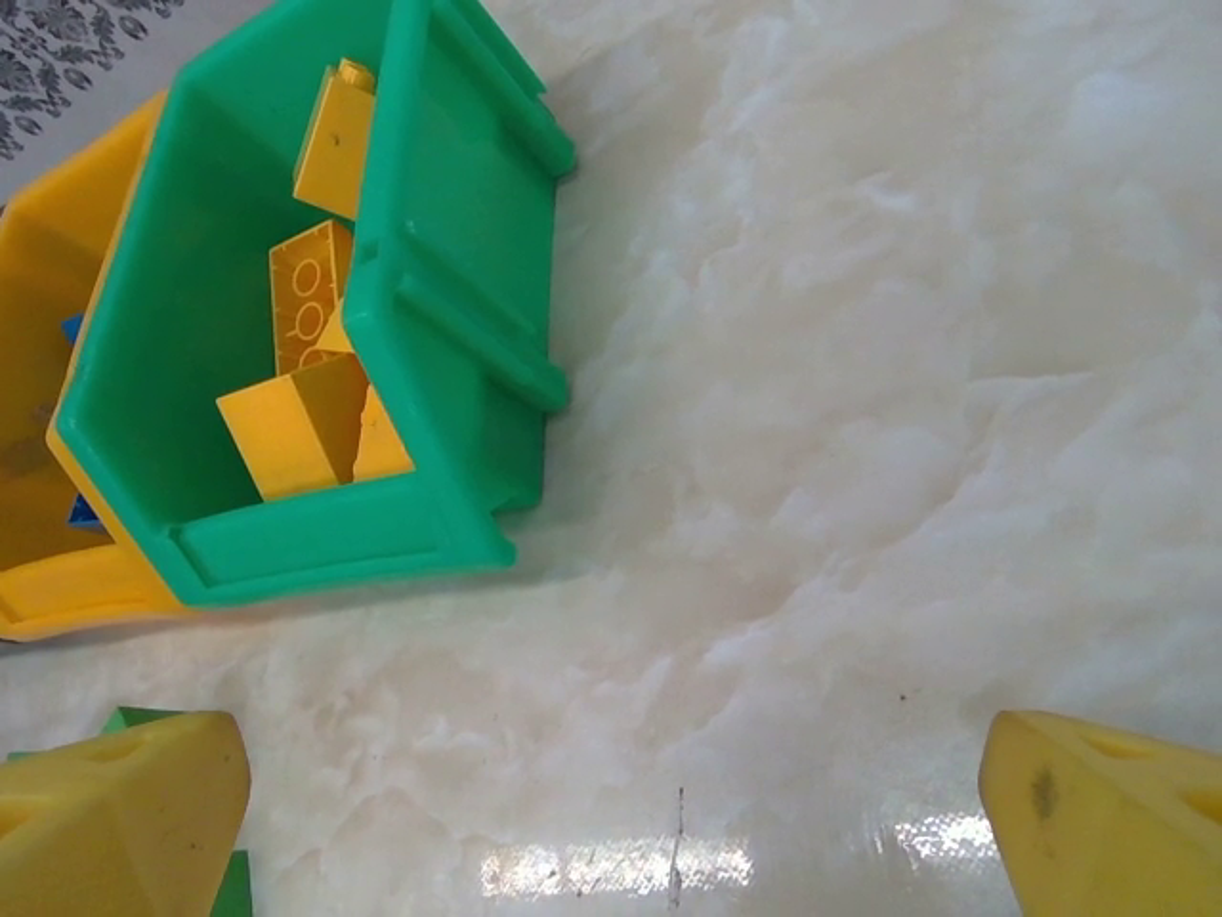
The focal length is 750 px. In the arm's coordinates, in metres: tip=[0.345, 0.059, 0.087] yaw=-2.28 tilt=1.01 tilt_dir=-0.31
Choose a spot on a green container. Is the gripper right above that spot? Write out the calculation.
Green container: at (468, 153)
Going straight down, the gripper lands at: (812, 775)
Error right in the image ≈ -0.056 m
Error up in the image ≈ 0.153 m
Image right, in the arm's axes = (cos(yaw), sin(yaw)) = (cos(-2.28), sin(-2.28)) = (-0.651, -0.759)
Image up, in the arm's axes = (-sin(yaw), cos(yaw)) = (0.759, -0.651)
Move = error right × image right + error up × image up = -0.056 × (-0.651, -0.759) + 0.153 × (0.759, -0.651) = (0.153, -0.057) m
Goal = tip + move = (0.345, 0.059) + (0.153, -0.057) = (0.498, 0.002) m
Length of the move = √(0.153² + (-0.057)²) = 0.163 m
Lined up (within 0.02 m)? 0.163 ≥ 0.02, so no
